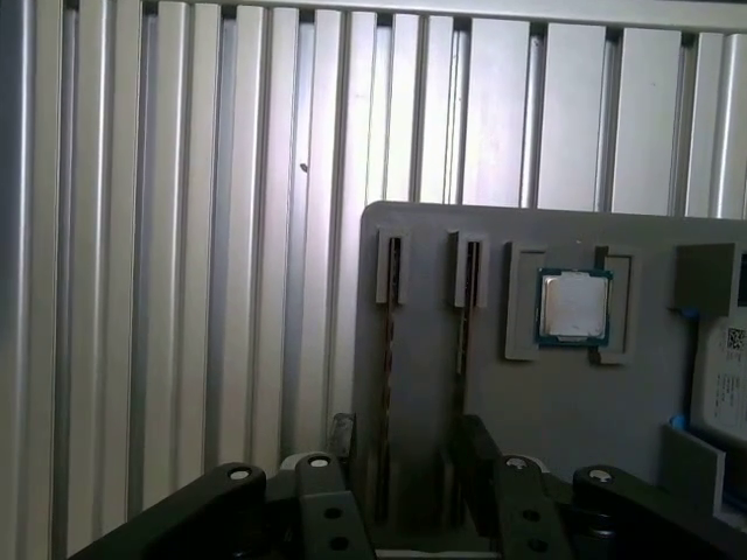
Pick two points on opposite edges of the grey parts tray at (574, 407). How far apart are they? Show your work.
Real span ≈ 17.1 cm
Edge pixels: (357, 362), (689, 379)
Apparent span = √((689 − 357)² + (379 − 362)²) = 332 px
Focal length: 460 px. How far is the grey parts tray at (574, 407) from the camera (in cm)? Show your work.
Distance = focal length × real span ÷ apparent span = 460 × 17.1 ÷ 332 = 23.7 cm
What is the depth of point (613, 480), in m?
0.10
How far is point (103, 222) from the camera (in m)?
0.23
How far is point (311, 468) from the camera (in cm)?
10.8
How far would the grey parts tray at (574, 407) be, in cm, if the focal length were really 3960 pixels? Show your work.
Distance = focal length × real span ÷ apparent span = 3960 × 17.1 ÷ 332 = 204.0 cm
